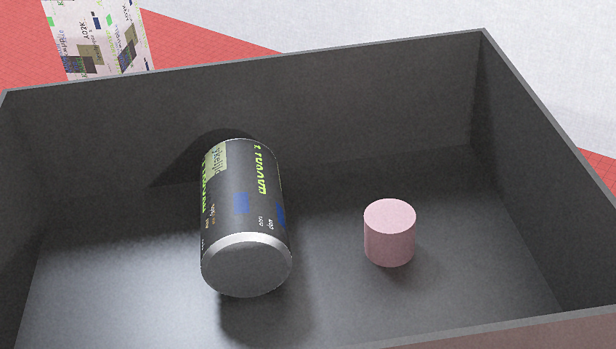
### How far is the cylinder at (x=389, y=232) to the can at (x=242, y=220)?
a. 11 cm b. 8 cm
a. 11 cm

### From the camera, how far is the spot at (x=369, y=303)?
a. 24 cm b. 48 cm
b. 48 cm

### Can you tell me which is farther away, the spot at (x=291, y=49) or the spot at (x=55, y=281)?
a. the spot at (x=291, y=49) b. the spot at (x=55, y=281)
a. the spot at (x=291, y=49)

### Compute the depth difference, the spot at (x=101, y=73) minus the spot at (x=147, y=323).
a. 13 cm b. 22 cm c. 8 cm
b. 22 cm

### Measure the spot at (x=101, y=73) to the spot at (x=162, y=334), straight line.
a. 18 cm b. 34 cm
b. 34 cm

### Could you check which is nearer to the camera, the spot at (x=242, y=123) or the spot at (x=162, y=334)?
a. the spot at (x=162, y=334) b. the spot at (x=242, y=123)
a. the spot at (x=162, y=334)

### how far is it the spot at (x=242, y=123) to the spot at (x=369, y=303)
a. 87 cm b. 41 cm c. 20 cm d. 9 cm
c. 20 cm

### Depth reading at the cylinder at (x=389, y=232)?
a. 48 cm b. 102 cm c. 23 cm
a. 48 cm

